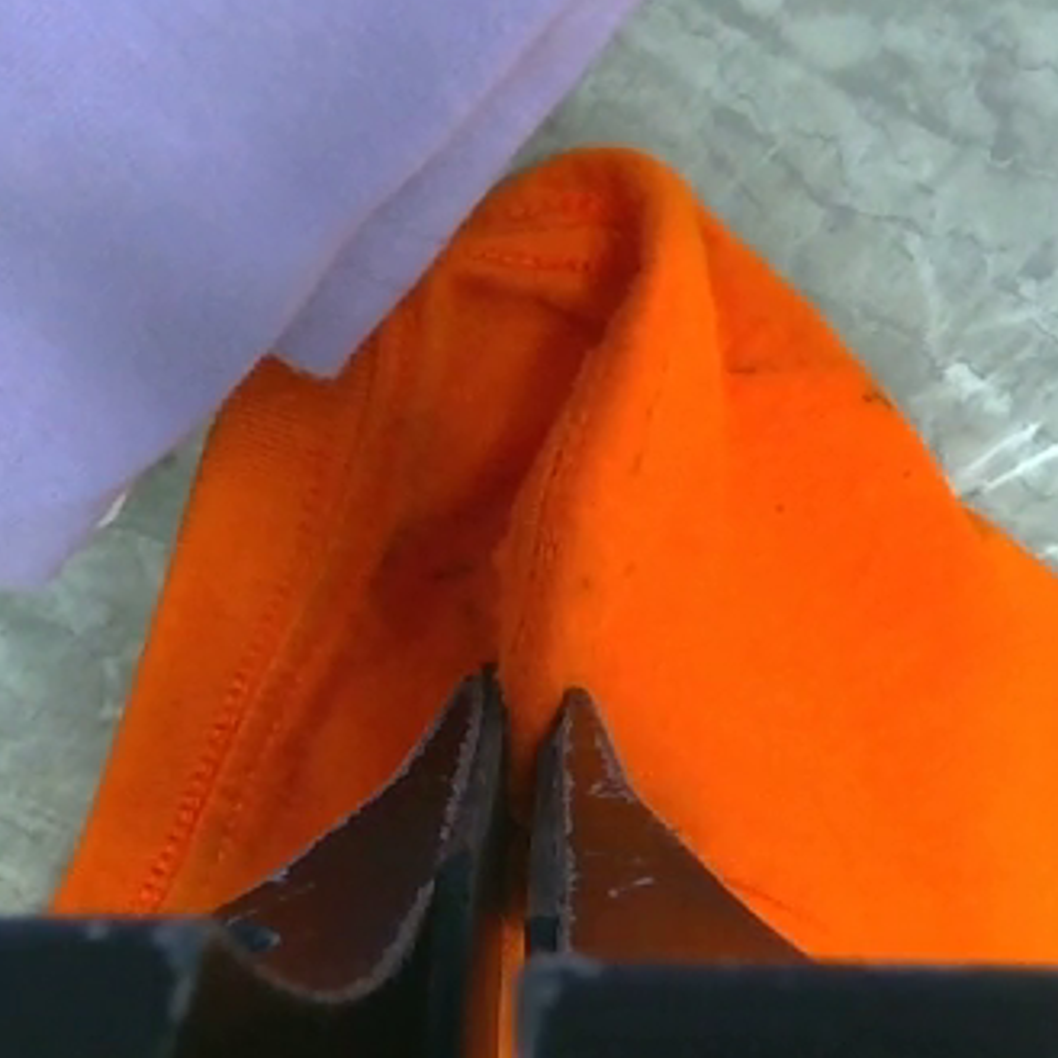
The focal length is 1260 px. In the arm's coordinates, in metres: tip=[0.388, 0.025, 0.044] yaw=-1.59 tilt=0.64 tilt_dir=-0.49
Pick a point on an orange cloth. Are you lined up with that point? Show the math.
Orange cloth: pixel (606, 471)
Going straight down, the gripper lands at: (484, 637)
Gap right in the picture ≈ 0.014 m
Gap up in the picture ≈ 0.024 m
Picture right, in the arm's axes = (cos(yaw), sin(yaw)) = (cos(-1.59), sin(-1.59)) = (-0.019, -1.000)
Picture up, in the arm's axes = (-sin(yaw), cos(yaw)) = (1.000, -0.019)
Move = gap right × picture right + gap up × picture up = 0.014 × (-0.019, -1.000) + 0.024 × (1.000, -0.019) = (0.024, -0.014) m
New position = tip + move = (0.388, 0.025) + (0.024, -0.014) = (0.412, 0.011) m
Distance to move = √(0.024² + (-0.014)²) = 0.028 m
Lined up (within 0.02 m)? 0.028 ≥ 0.02, so no
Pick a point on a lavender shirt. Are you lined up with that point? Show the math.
Lavender shirt: pixel (4, 110)
Going straight down, the gripper lands at: (484, 637)
Gap right in the picture ≈ -0.049 m
Gap up in the picture ≈ 0.066 m
Picture right, in the arm's axes = (cos(yaw), sin(yaw)) = (cos(-1.59), sin(-1.59)) = (-0.019, -1.000)
Picture up, in the arm's axes = (-sin(yaw), cos(yaw)) = (1.000, -0.019)
Move = gap right × picture right + gap up × picture up = -0.049 × (-0.019, -1.000) + 0.066 × (1.000, -0.019) = (0.067, 0.048) m
New position = tip + move = (0.388, 0.025) + (0.067, 0.048) = (0.455, 0.073) m
Distance to move = √(0.067² + 0.048²) = 0.082 m
Lined up (within 0.02 m)? 0.082 ≥ 0.02, so no
